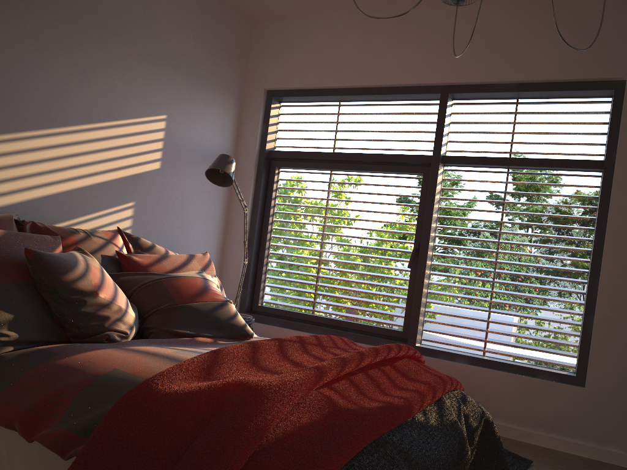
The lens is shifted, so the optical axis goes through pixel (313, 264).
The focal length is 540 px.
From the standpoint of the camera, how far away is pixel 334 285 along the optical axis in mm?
4330

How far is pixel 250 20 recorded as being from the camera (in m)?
4.54

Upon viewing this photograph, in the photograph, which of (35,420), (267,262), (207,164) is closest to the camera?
(35,420)

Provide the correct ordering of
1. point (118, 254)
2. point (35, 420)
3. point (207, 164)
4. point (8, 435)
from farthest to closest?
1. point (207, 164)
2. point (118, 254)
3. point (8, 435)
4. point (35, 420)

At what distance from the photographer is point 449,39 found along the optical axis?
3838mm

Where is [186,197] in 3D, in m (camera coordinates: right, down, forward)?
(-0.96, -0.51, 4.10)

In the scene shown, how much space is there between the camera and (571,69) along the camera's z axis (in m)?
3.48

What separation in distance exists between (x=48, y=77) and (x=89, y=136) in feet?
1.30

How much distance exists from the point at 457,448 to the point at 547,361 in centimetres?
171

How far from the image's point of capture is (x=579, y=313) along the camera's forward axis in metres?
3.55

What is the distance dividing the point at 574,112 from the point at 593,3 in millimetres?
670

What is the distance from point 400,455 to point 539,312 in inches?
91.4

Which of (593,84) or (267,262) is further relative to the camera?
(267,262)

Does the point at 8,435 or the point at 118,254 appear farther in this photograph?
the point at 118,254

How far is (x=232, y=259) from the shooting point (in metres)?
4.57

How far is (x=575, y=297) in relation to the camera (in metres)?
3.56

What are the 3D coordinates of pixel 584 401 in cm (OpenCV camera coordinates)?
(168, 84, 335)

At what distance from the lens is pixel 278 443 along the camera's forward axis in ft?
4.85

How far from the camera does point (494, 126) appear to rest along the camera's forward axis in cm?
384

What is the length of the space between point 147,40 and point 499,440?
10.6 ft

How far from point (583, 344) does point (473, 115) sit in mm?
1742

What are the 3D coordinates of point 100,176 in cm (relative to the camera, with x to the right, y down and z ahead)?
(-132, -55, 337)

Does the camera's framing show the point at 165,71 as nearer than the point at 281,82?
Yes
